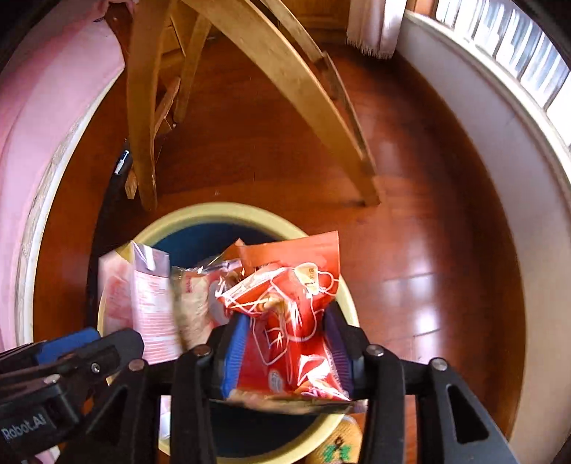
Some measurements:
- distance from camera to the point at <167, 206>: 48.0 centimeters.
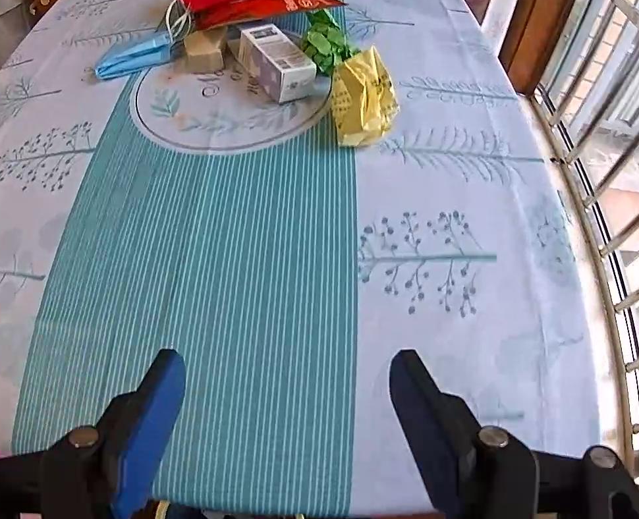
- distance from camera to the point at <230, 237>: 27.7 centimeters.
